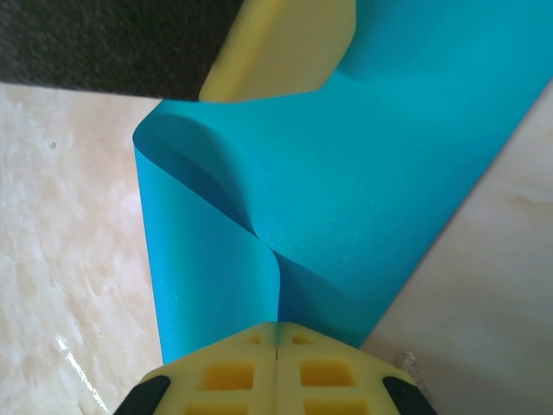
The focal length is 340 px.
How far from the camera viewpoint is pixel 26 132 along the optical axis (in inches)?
7.07

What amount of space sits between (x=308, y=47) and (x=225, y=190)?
54mm

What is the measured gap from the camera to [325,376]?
0.234ft

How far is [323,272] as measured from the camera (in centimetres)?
9.0

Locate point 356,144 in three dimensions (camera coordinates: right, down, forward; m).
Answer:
(0.020, -0.017, 0.085)

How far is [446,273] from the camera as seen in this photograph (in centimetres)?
7.5

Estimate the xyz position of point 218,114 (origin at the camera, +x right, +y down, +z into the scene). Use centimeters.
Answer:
(-1.8, -3.0, 10.5)

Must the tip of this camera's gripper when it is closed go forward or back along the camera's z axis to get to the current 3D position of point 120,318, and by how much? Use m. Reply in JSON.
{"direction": "forward", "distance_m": 0.042}

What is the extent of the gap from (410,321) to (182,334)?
0.241 ft

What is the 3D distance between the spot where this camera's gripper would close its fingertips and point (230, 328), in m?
0.018

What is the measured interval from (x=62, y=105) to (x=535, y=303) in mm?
192

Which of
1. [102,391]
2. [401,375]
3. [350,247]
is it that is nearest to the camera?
[401,375]

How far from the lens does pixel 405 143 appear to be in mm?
79

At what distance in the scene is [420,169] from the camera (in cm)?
7.7

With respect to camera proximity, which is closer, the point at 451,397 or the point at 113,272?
the point at 451,397

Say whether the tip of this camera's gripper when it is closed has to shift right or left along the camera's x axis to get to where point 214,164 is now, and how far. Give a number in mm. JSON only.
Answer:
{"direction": "left", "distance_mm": 20}

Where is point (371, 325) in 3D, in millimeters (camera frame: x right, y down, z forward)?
(24, 28, 84)

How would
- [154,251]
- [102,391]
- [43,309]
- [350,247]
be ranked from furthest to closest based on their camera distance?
1. [43,309]
2. [102,391]
3. [154,251]
4. [350,247]

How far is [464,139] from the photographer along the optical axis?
7.3 cm

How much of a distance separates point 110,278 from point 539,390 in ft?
0.463

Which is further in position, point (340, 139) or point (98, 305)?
point (98, 305)

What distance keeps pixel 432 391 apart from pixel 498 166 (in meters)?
0.052

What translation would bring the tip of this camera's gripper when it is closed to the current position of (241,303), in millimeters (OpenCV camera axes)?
(-11, -7, 9)

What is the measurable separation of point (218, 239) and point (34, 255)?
126mm

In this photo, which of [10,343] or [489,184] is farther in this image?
[10,343]

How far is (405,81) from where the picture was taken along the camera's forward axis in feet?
0.255

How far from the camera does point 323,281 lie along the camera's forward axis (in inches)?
3.53
